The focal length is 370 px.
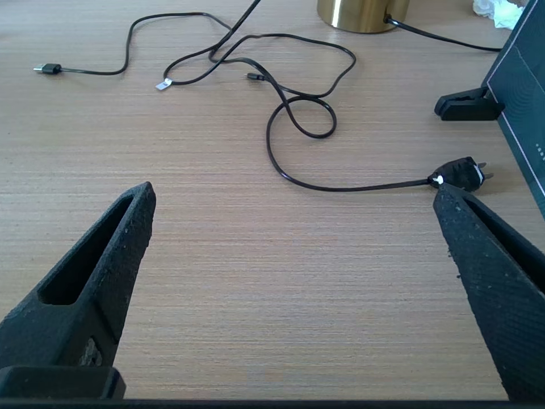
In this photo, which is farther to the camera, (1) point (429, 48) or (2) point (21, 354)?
(1) point (429, 48)

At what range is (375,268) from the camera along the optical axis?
30.3 cm

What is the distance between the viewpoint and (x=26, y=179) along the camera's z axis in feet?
1.13

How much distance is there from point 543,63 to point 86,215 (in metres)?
0.43

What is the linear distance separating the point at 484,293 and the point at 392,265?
0.22m

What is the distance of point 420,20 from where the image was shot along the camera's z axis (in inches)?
19.41

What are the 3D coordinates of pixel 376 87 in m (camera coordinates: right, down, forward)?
(0.119, -0.134, 0.421)

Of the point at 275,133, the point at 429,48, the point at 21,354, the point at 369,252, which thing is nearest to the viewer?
the point at 21,354

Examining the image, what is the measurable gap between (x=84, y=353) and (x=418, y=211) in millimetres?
314

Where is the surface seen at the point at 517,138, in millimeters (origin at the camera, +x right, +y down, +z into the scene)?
(243, -66, 365)

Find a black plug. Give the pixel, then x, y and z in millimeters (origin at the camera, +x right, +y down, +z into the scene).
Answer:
(461, 173), at (169, -28, 330)

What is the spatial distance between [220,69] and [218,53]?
0.099ft

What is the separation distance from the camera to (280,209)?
332 millimetres

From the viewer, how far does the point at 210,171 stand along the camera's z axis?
0.35 m

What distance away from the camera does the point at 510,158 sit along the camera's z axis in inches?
14.51

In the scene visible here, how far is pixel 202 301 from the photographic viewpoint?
285 mm

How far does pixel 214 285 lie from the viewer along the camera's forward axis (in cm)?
29.2

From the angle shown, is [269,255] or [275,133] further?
[275,133]
